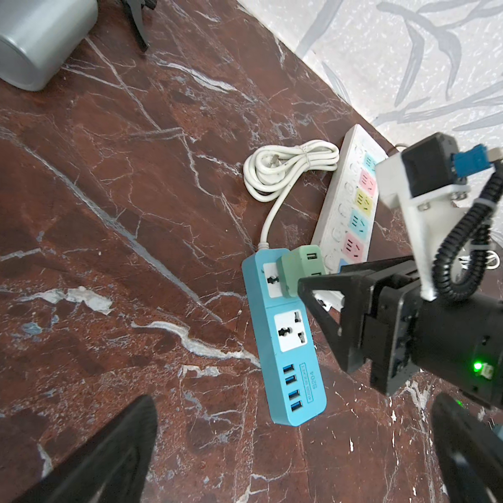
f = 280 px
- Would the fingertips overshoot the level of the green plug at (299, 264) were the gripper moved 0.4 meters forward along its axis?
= yes
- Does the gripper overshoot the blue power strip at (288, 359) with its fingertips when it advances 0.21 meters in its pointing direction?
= yes
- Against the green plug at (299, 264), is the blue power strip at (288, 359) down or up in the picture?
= down
